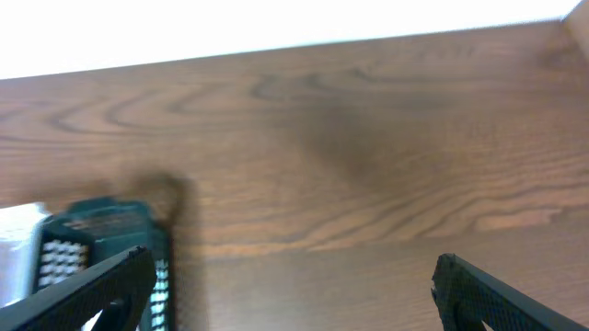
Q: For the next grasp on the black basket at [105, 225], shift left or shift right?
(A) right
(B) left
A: B
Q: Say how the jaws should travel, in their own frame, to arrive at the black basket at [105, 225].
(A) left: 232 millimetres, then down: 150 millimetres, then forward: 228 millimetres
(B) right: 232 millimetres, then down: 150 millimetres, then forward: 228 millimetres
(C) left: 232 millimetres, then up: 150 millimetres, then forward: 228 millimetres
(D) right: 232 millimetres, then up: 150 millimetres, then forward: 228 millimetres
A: A
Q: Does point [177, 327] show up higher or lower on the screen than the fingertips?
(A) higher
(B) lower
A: B
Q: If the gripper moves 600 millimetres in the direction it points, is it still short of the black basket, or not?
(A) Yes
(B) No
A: B
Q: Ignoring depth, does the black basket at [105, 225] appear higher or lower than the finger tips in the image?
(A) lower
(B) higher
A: B
